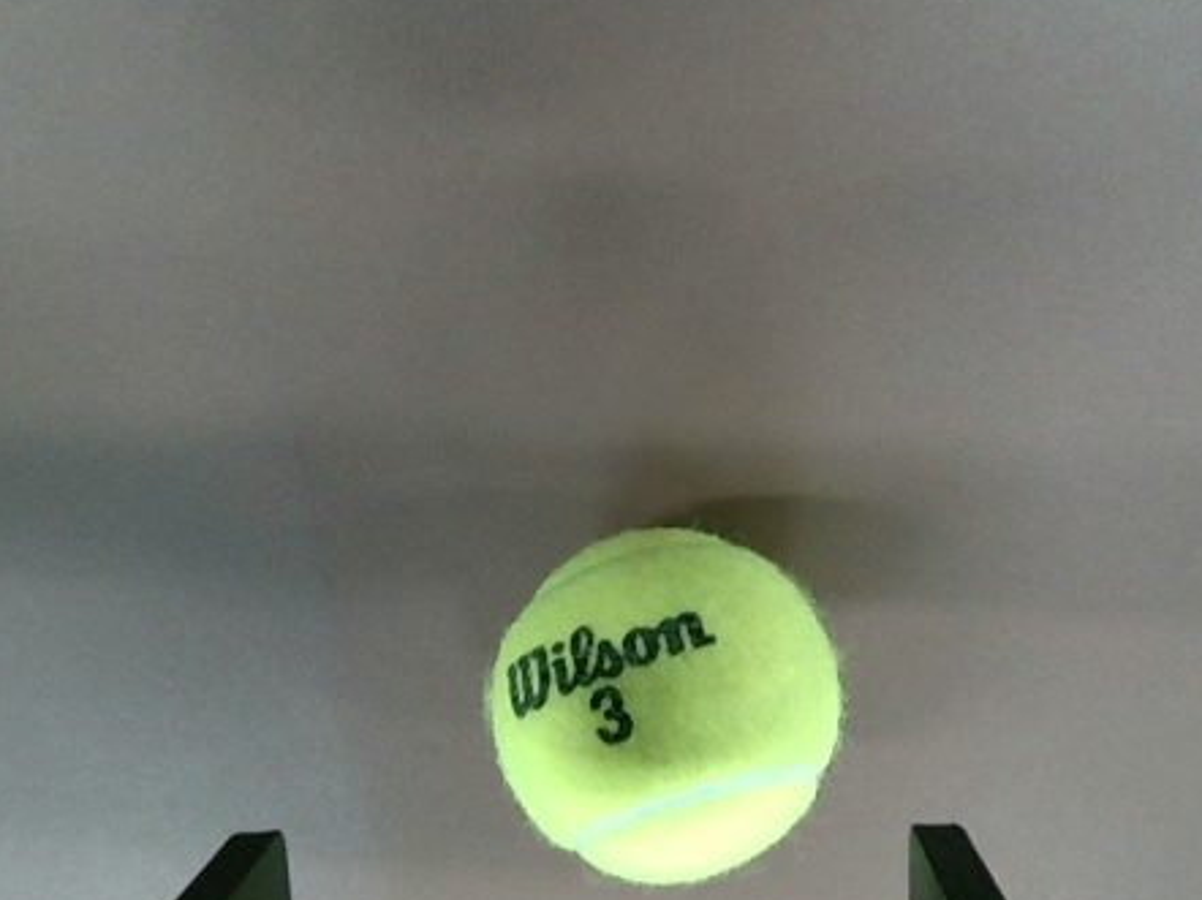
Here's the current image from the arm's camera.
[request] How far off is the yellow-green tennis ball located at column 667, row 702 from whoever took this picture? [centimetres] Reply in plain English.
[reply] Measured from the camera, the yellow-green tennis ball located at column 667, row 702 is 18.0 cm away.
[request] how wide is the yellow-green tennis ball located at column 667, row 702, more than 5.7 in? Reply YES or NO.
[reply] NO
